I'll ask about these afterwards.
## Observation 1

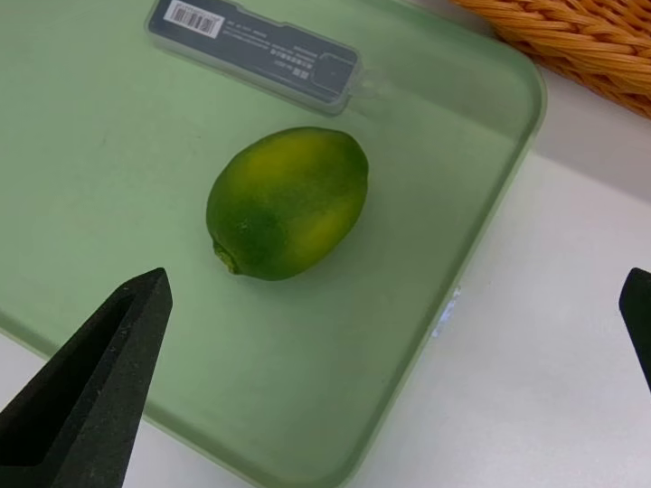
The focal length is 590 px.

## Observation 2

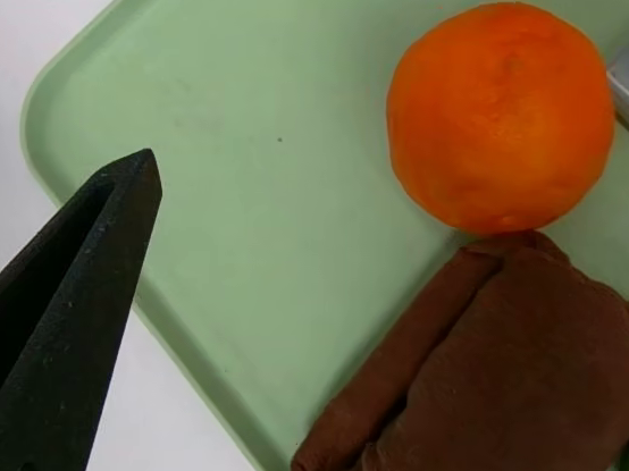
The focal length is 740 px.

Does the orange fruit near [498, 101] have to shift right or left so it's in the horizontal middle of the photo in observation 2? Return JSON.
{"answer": "left"}
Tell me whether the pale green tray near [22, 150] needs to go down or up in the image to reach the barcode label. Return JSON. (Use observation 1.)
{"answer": "up"}
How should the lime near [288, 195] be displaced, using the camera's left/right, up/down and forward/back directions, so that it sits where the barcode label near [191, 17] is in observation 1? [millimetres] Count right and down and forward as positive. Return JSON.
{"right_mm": -61, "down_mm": -115, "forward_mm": 65}
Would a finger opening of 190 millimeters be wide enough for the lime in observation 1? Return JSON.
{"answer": true}
